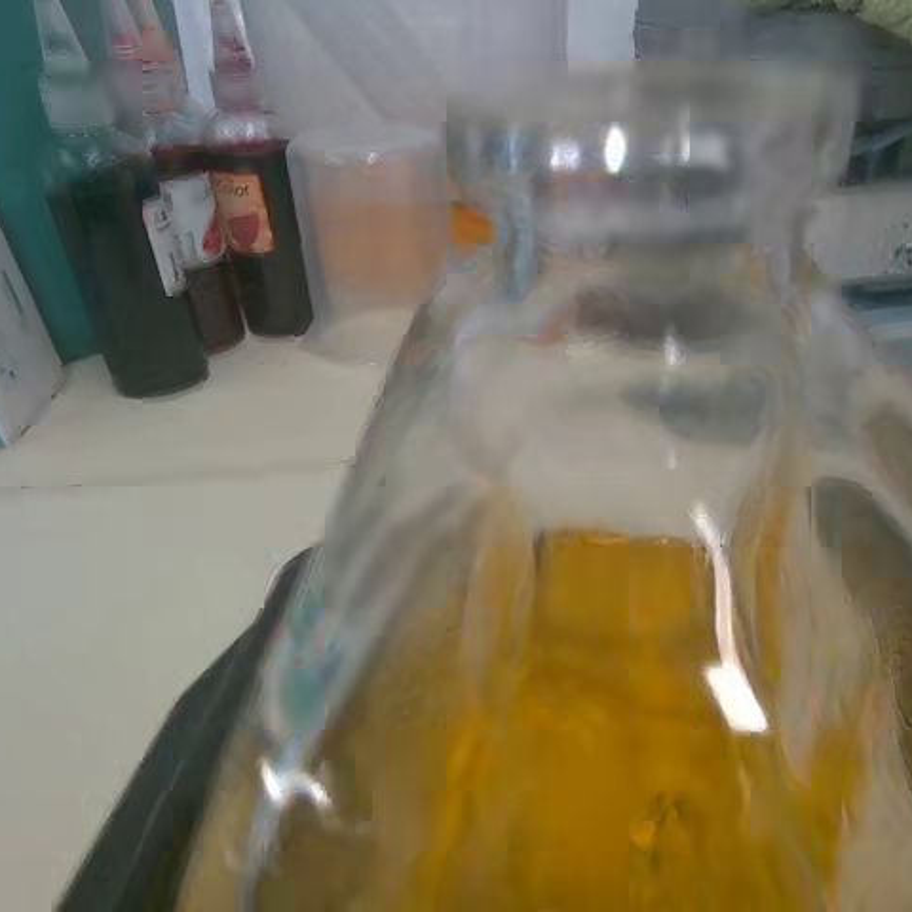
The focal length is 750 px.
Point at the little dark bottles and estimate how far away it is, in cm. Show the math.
Pixel: (247, 230)
Endpoints: (212, 174), (285, 164)
Span in pixels = √((285 - 212)² + (174 - 164)²) = 74 px
Real span ≈ 3.0 cm
Depth = focal length × real span / span in pixels = 750 × 3.0 / 74 = 30.4 cm
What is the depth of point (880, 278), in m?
0.31
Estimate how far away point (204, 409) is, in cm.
30.6
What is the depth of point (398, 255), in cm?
32.1
